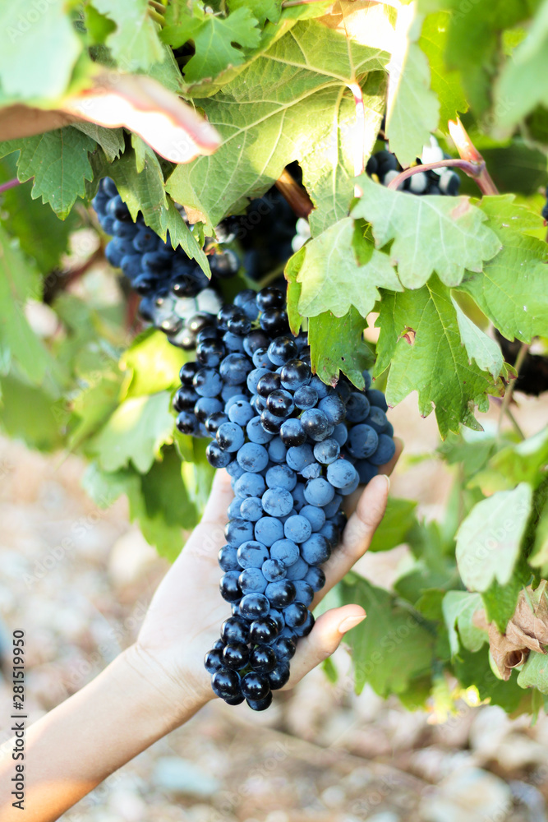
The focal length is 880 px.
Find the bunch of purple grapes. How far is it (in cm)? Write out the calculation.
Position in the image: (275, 478)
Endpoints: (262, 708), (275, 291)
Span in pixels = √((275 - 262)² + (708 - 291)²) = 417 px
True span ≈ 20.3 cm
Distance from the camera = focal length × true span / span in pixels = 880 × 20.3 / 417 = 42.8 cm
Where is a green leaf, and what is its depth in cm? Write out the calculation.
Position in the image: (287, 125)
Endpoints: (198, 209), (374, 48)
Span in pixels = √((374 - 198)² + (209 - 48)²) = 239 px
True span ≈ 11.1 cm
Distance from the camera = focal length × true span / span in pixels = 880 × 11.1 / 239 = 40.9 cm
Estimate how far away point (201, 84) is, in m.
0.37
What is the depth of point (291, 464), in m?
0.43
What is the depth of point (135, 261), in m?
0.52
